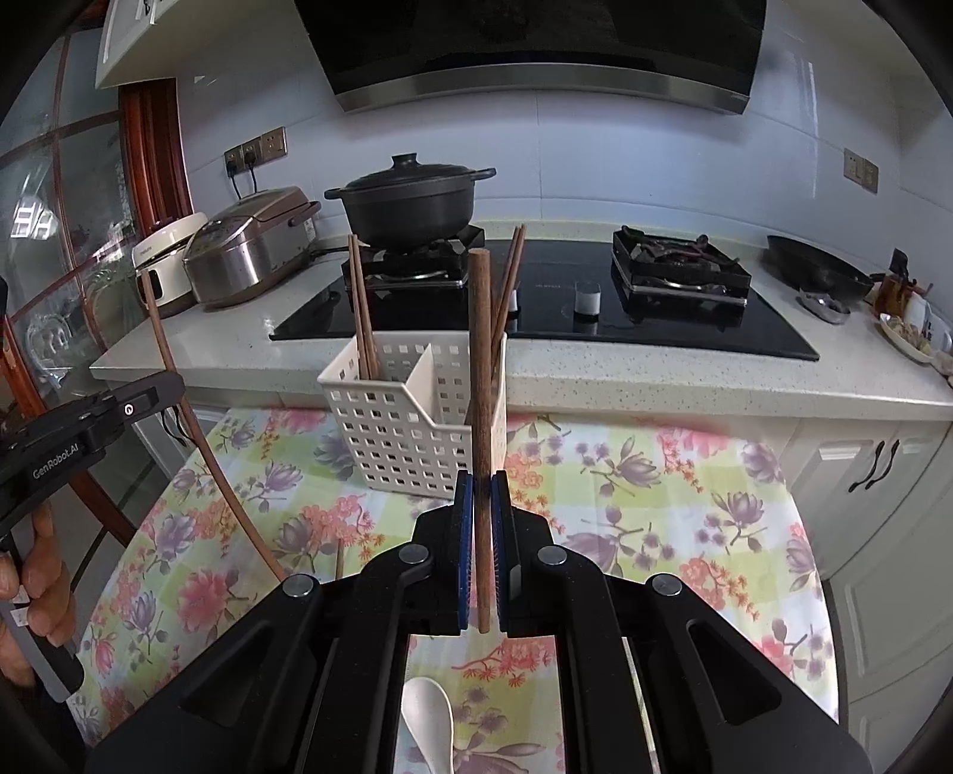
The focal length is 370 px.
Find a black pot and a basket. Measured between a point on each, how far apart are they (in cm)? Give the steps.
Black pot: at (408, 205), depth ≈ 48.7 cm
Basket: at (405, 433), depth ≈ 30.6 cm
Difference in the image plane ≈ 31.5 cm
Depth difference = 48.7 − 30.6 = 18.1 cm
Straight-line distance = √(difference in the image plane² + depth difference²) = √(31.5² + 18.1²) = 36.3 cm
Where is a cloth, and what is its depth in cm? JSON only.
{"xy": [643, 498], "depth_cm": 33.7}
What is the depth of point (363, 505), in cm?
36.1
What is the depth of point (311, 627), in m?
0.056
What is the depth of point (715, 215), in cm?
69.3
